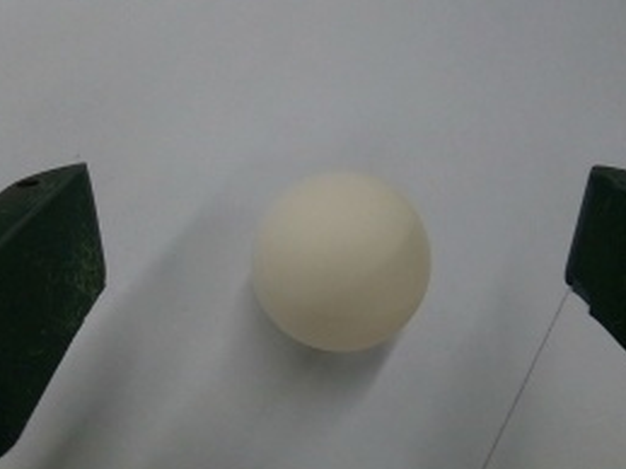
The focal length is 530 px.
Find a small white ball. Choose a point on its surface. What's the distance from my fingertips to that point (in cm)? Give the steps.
Where the fingertips would meet: at (324, 211), depth ≈ 10.8 cm
Small white ball: at (342, 262), depth ≈ 10.0 cm
Ahead = object depth - fingertip depth = 10.0 - 10.8 = -0.8 cm
Right of the fingertips ≈ 0.3 cm
Down from the fingertips ≈ 1.0 cm
Straight-line distance = √(ahead² + right² + down²) = √((-0.8)² + 0.3² + 1.0²) = 1.3 cm
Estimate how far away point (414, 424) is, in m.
0.128
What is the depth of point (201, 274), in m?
0.131
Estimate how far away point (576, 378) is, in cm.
14.2
